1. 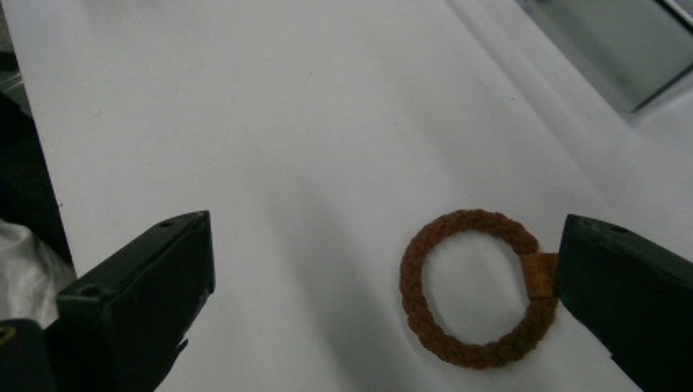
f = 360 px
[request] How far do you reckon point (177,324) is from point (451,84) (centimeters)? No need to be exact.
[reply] 13cm
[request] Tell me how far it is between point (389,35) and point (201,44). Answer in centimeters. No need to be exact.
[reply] 9cm
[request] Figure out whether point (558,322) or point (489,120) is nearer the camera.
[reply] point (558,322)
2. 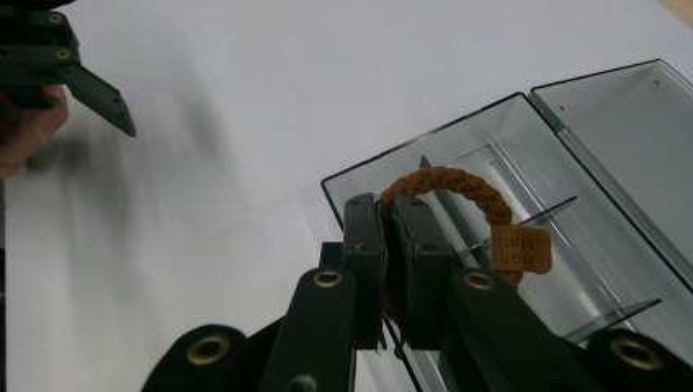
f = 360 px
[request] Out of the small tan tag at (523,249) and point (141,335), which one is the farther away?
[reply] point (141,335)
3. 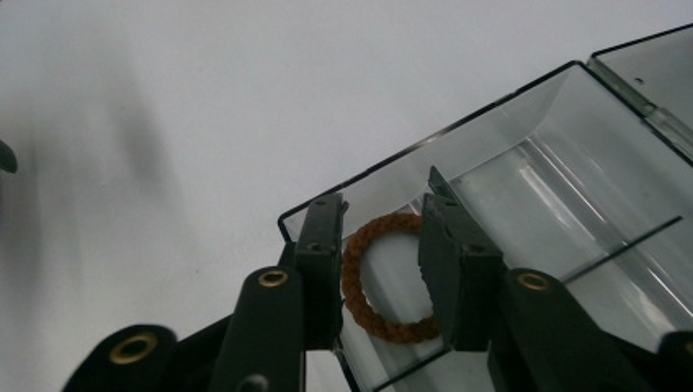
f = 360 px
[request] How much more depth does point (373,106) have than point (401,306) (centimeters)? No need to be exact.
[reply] 5cm
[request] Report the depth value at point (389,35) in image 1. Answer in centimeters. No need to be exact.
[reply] 16cm
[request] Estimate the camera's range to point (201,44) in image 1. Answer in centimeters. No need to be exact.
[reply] 18cm
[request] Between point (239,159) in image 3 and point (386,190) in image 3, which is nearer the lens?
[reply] point (386,190) in image 3
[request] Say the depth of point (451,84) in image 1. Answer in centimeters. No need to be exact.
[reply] 15cm
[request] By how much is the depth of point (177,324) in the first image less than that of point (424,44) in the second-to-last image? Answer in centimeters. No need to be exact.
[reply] 21cm
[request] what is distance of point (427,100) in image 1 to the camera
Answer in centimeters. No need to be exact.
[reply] 15cm
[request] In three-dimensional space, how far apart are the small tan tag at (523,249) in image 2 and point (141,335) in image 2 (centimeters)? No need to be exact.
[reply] 22cm
